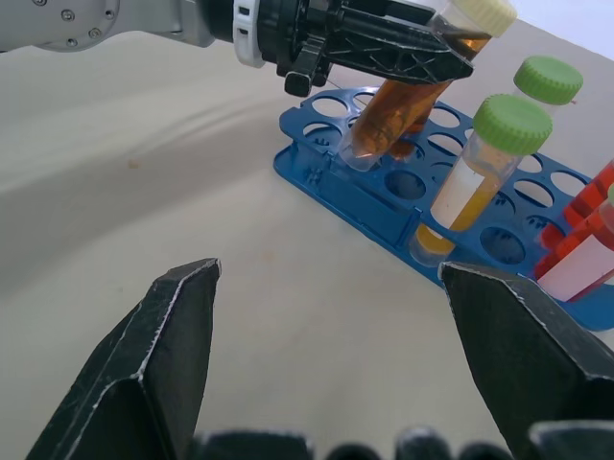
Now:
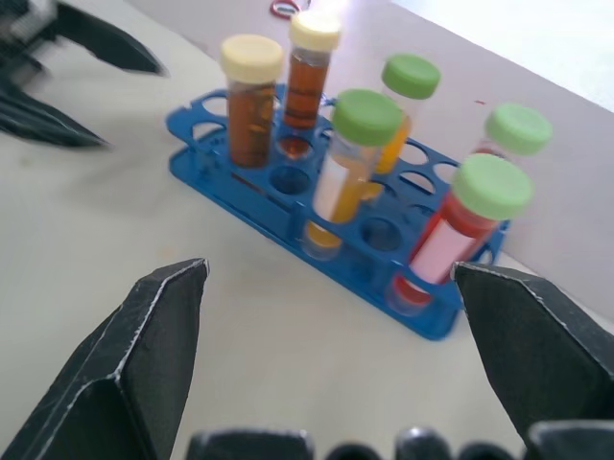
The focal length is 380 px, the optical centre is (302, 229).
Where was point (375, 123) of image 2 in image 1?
[528, 130]
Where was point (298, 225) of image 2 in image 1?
[410, 230]
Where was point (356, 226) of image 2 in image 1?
[476, 235]
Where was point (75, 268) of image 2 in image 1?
hidden
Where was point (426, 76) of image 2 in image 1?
[568, 80]
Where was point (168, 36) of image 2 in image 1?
hidden
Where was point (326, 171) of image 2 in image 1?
[456, 177]
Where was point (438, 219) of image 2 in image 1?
[584, 234]
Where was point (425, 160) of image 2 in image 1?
[540, 169]
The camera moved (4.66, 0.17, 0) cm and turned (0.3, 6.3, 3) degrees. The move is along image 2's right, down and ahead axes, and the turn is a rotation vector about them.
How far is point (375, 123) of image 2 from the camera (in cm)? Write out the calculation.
Match in image 1: (528, 130)
Lens distortion: small
Corrected for the turn = (528, 130) rotated by (-0.3, -6.3, -3) degrees = (469, 128)
Parallax in x = 469 - 375 = 94 px
Pixels from centre = 469 - 302 = 167 px
Depth = (focal length * move right - pixels from centre * move ahead) / parallax = (380 * 4.66 - 167 * 0) / 94 = (1770.8 - 0) / 94 = 1770.8 / 94 = 18.8 cm
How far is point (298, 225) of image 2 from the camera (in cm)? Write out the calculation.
Match in image 1: (410, 230)
Lens distortion: small
Corrected for the turn = (410, 230) rotated by (-0.3, -6.3, -3) degrees = (366, 228)
Parallax in x = 366 - 298 = 68 px
Pixels from centre = 366 - 302 = 64 px
Depth = (focal length * move right - pixels from centre * move ahead) / parallax = (380 * 4.66 - 64 * 0) / 68 = (1770.8 - 0) / 68 = 1770.8 / 68 = 26.0 cm
